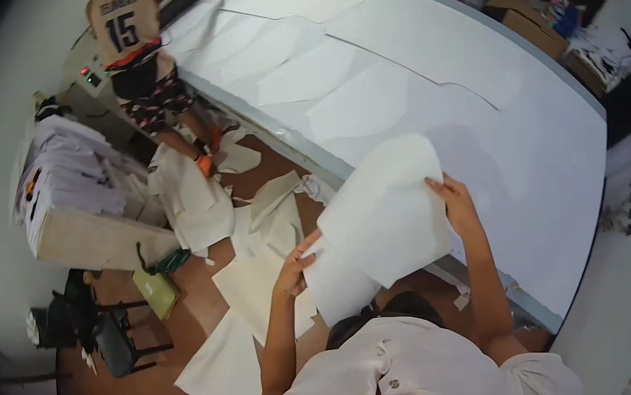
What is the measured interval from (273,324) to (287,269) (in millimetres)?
114

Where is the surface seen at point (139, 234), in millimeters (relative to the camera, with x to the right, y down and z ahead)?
(-1170, 218, 1372)

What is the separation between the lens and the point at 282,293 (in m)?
0.47

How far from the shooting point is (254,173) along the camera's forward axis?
158.7 centimetres

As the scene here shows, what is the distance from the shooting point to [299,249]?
49.0 centimetres

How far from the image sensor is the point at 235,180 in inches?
62.57

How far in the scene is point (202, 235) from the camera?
1.49 m

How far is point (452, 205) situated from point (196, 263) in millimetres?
1589

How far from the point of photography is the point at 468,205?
0.38 metres

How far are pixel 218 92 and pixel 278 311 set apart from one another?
2.874ft

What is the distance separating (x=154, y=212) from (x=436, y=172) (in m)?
1.75

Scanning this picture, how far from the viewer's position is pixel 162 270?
145.5 centimetres

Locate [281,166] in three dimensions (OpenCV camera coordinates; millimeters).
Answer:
(-213, -192, 1576)

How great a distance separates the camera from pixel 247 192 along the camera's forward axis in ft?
5.12

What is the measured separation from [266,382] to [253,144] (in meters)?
1.45

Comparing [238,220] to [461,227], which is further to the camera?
[238,220]

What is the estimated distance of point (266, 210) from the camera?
4.742 ft

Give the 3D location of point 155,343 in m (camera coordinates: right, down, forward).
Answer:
(-1.353, 1.143, 1.530)

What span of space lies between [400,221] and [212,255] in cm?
140.0

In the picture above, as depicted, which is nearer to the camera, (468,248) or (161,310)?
(468,248)
